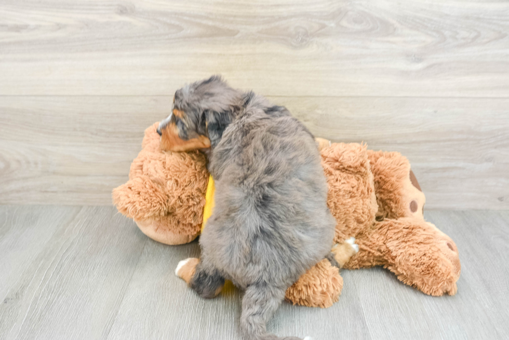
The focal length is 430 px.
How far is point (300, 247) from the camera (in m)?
0.45
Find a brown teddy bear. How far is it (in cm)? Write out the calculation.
Location: (351, 201)
Edges: (118, 188), (453, 242)
Size in the image = √((453 − 118)² + (242 − 188)²) = 339 px
Actual size ≈ 43.0 cm
Distance from the camera = focal length × actual size / size in the image = 430 × 43.0 / 339 = 54.5 cm
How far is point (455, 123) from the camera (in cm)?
61.2
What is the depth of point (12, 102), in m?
0.62
